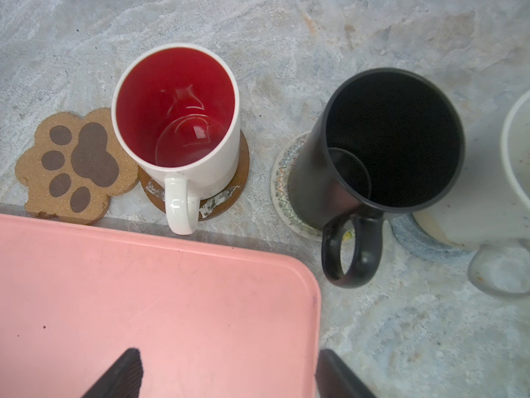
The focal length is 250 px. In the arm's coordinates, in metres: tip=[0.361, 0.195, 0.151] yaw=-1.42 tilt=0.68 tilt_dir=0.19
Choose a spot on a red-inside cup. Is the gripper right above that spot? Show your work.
Red-inside cup: pixel (178, 114)
Spot straight below the gripper: (238, 315)
Offset right in the image ≈ -0.054 m
Offset up in the image ≈ 0.165 m
Image right, in the arm's axes = (cos(yaw), sin(yaw)) = (cos(-1.42), sin(-1.42)) = (0.150, -0.989)
Image up, in the arm's axes = (-sin(yaw), cos(yaw)) = (0.989, 0.150)
Move = offset right × image right + offset up × image up = -0.054 × (0.150, -0.989) + 0.165 × (0.989, 0.150) = (0.155, 0.078) m
Target = tip + move = (0.361, 0.195) + (0.155, 0.078) = (0.516, 0.273) m
Length of the move = √(0.155² + 0.078²) = 0.174 m
Lined up (within 0.02 m)? 0.174 ≥ 0.02, so no
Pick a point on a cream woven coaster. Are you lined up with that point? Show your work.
Cream woven coaster: pixel (281, 181)
Spot straight below the gripper: (238, 315)
Offset right in the image ≈ 0.042 m
Offset up in the image ≈ 0.118 m
Image right, in the arm's axes = (cos(yaw), sin(yaw)) = (cos(-1.42), sin(-1.42)) = (0.150, -0.989)
Image up, in the arm's axes = (-sin(yaw), cos(yaw)) = (0.989, 0.150)
Move = offset right × image right + offset up × image up = 0.042 × (0.150, -0.989) + 0.118 × (0.989, 0.150) = (0.123, -0.024) m
Target = tip + move = (0.361, 0.195) + (0.123, -0.024) = (0.484, 0.171) m
Length of the move = √(0.123² + (-0.024)²) = 0.125 m
Lined up (within 0.02 m)? 0.125 ≥ 0.02, so no
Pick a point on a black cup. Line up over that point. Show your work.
Black cup: pixel (387, 145)
Spot straight below the gripper: (238, 315)
Offset right in the image ≈ 0.120 m
Offset up in the image ≈ 0.127 m
Image right, in the arm's axes = (cos(yaw), sin(yaw)) = (cos(-1.42), sin(-1.42)) = (0.150, -0.989)
Image up, in the arm's axes = (-sin(yaw), cos(yaw)) = (0.989, 0.150)
Move = offset right × image right + offset up × image up = 0.120 × (0.150, -0.989) + 0.127 × (0.989, 0.150) = (0.144, -0.100) m
Target = tip + move = (0.361, 0.195) + (0.144, -0.100) = (0.505, 0.095) m
Length of the move = √(0.144² + (-0.100)²) = 0.175 m
Lined up to begin with (within 0.02 m)? 0.175 ≥ 0.02, so no
